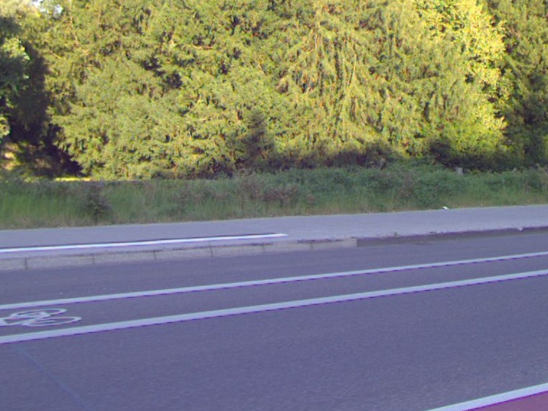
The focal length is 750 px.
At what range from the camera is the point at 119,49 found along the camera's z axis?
46.6 meters

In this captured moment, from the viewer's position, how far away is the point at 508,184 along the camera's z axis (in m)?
24.6

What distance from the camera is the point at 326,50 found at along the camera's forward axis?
134ft

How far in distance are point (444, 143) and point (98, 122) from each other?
19.9m

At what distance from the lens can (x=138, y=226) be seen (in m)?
14.9

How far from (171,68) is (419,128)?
45.6 ft

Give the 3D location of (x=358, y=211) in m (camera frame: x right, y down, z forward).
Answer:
(2.09, 0.12, 18.73)

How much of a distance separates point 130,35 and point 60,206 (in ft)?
102

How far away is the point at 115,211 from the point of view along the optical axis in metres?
16.7

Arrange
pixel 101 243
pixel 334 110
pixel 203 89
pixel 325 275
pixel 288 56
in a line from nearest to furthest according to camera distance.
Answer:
pixel 325 275 → pixel 101 243 → pixel 203 89 → pixel 334 110 → pixel 288 56

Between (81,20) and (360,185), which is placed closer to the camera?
(360,185)

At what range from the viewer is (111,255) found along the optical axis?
11660 mm

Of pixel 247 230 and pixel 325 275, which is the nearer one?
pixel 325 275

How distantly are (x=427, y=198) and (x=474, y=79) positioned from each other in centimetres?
2197

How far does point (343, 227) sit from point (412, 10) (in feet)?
95.9

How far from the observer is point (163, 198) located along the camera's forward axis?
17792mm

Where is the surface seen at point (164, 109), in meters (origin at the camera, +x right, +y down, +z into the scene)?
(-6.07, -5.14, 41.61)

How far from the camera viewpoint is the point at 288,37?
133ft

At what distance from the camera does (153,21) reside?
3903 cm

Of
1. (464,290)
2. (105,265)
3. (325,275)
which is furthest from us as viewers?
(105,265)

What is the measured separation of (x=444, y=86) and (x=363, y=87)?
4.31m

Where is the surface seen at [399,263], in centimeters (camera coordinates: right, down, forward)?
(179, 79, 1084)

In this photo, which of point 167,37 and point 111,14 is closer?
point 167,37
